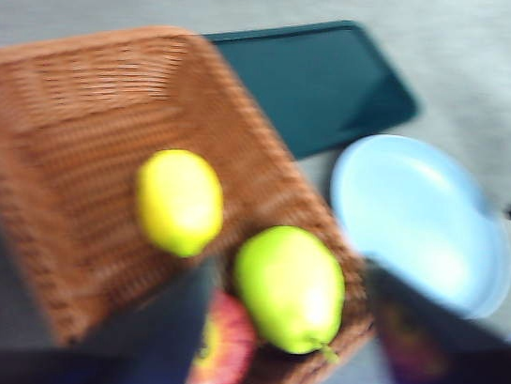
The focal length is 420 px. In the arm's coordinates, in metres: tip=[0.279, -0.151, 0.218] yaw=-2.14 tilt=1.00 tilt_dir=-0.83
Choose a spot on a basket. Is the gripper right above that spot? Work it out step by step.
Basket: at (68, 95)
Spot straight below the gripper: (184, 377)
Error right in the image ≈ -0.120 m
Error up in the image ≈ 0.193 m
Image right, in the arm's axes = (cos(yaw), sin(yaw)) = (cos(-2.14), sin(-2.14)) = (-0.539, -0.842)
Image up, in the arm's axes = (-sin(yaw), cos(yaw)) = (0.842, -0.539)
Move = error right × image right + error up × image up = -0.120 × (-0.539, -0.842) + 0.193 × (0.842, -0.539) = (0.227, -0.003) m
Goal = tip + move = (0.279, -0.151) + (0.227, -0.003) = (0.506, -0.154) m
Length of the move = √(0.227² + (-0.003)²) = 0.227 m
Lined up (within 0.02 m)? 0.227 ≥ 0.02, so no
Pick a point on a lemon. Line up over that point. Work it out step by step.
Lemon: at (179, 201)
Spot straight below the gripper: (184, 377)
Error right in the image ≈ -0.026 m
Error up in the image ≈ 0.100 m
Image right, in the arm's axes = (cos(yaw), sin(yaw)) = (cos(-2.14), sin(-2.14)) = (-0.539, -0.842)
Image up, in the arm's axes = (-sin(yaw), cos(yaw)) = (0.842, -0.539)
Move = error right × image right + error up × image up = -0.026 × (-0.539, -0.842) + 0.100 × (0.842, -0.539) = (0.098, -0.032) m
Goal = tip + move = (0.279, -0.151) + (0.098, -0.032) = (0.377, -0.183) m
Length of the move = √(0.098² + (-0.032)²) = 0.103 m
Lined up before moving (within 0.02 m)? 0.103 ≥ 0.02, so no
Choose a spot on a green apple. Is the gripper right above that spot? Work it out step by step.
Green apple: at (291, 287)
Spot straight below the gripper: (184, 377)
Error right in the image ≈ 0.049 m
Error up in the image ≈ 0.043 m
Image right, in the arm's axes = (cos(yaw), sin(yaw)) = (cos(-2.14), sin(-2.14)) = (-0.539, -0.842)
Image up, in the arm's axes = (-sin(yaw), cos(yaw)) = (0.842, -0.539)
Move = error right × image right + error up × image up = 0.049 × (-0.539, -0.842) + 0.043 × (0.842, -0.539) = (0.010, -0.064) m
Goal = tip + move = (0.279, -0.151) + (0.010, -0.064) = (0.289, -0.215) m
Length of the move = √(0.010² + (-0.064)²) = 0.065 m
Lined up (within 0.02 m)? 0.065 ≥ 0.02, so no
